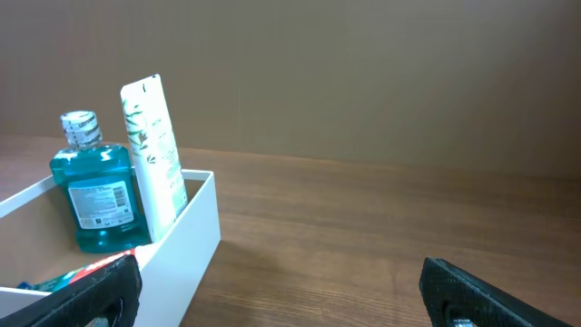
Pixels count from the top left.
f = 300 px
Q: left or right of the jaws: the tube at pixel (155, 155)
Tell me briefly.
A: The answer is left.
Q: Distance from the jaw tips to the tube at pixel (155, 155) along the approach axis? (in m) Tell me briefly.
A: The tube at pixel (155, 155): 0.19 m.
Q: With respect to the gripper, is the bottle at pixel (95, 185) located on the left or on the right? Tell me briefly.
A: I'm going with left.
Q: From the tips of the fingers, how far forward along the approach axis is the bottle at pixel (95, 185)? (in m) Tell me briefly.
A: Roughly 0.21 m.
